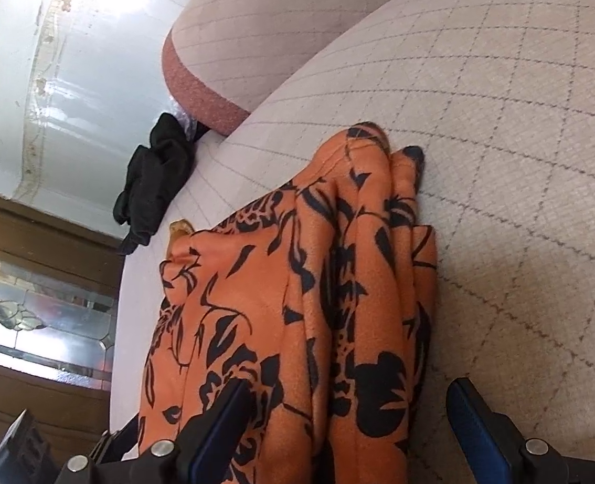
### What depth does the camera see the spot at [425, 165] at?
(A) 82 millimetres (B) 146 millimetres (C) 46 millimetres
(B) 146 millimetres

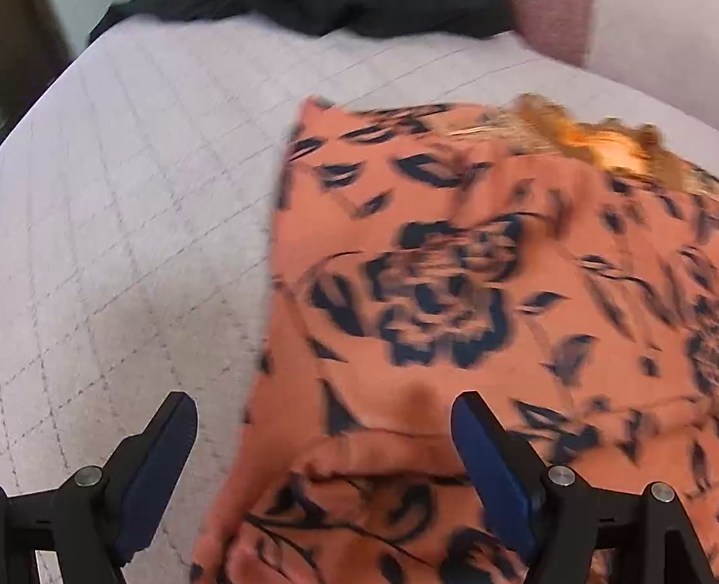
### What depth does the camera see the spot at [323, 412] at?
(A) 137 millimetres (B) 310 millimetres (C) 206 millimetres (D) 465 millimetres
(A) 137 millimetres

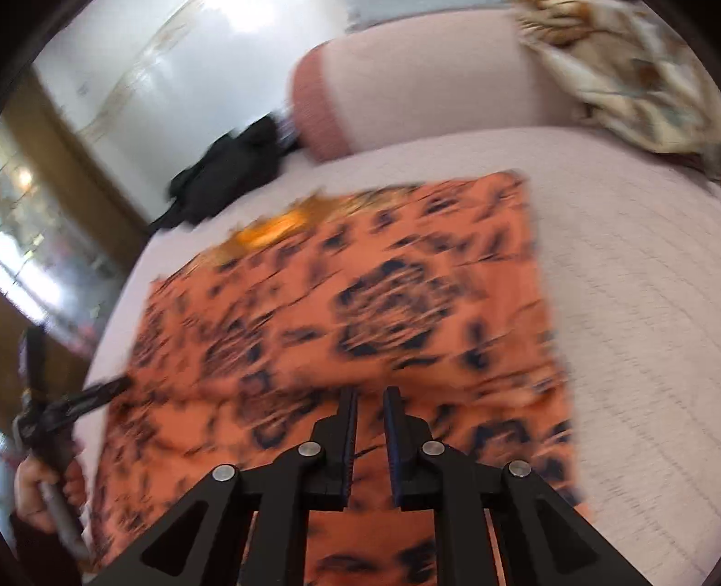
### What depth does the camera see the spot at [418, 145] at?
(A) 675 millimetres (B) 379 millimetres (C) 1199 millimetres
(B) 379 millimetres

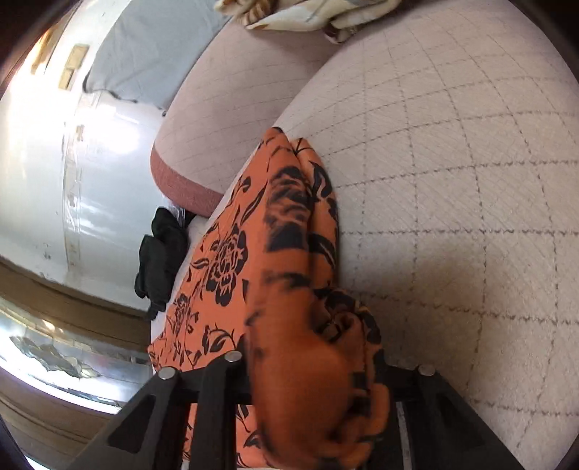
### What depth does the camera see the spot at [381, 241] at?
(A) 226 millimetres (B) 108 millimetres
(B) 108 millimetres

